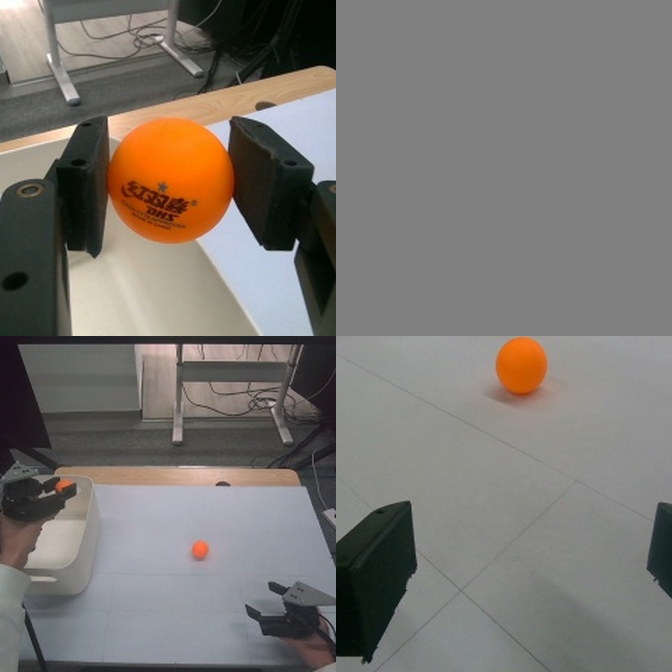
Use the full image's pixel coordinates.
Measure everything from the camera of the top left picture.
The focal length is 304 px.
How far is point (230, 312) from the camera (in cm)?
15.4
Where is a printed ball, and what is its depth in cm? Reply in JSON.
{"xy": [171, 181], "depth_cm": 9.8}
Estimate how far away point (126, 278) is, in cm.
29.5
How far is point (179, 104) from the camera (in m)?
0.55
